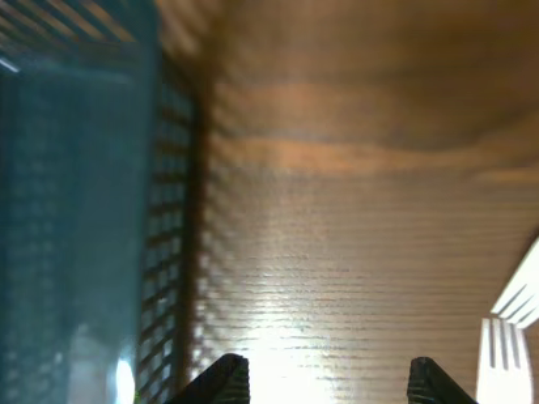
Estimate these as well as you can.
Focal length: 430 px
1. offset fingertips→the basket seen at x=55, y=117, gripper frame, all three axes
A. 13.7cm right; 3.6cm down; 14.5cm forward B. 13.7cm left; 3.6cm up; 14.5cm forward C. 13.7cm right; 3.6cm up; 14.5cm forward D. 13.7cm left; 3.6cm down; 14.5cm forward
B.
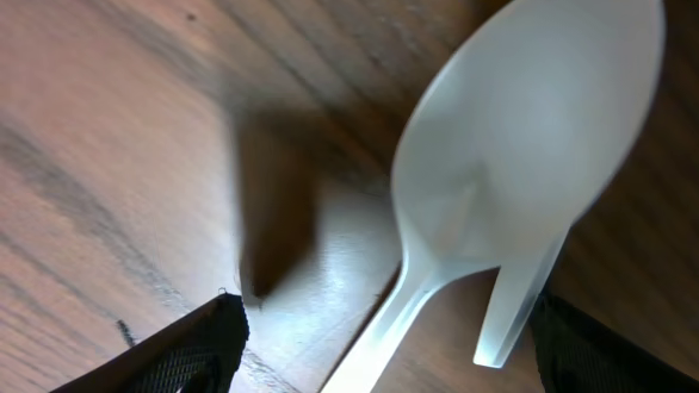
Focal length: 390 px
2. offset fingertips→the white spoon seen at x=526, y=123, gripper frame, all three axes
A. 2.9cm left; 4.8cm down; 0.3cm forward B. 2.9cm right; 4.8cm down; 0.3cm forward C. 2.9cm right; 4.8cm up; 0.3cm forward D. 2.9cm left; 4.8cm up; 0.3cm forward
C.
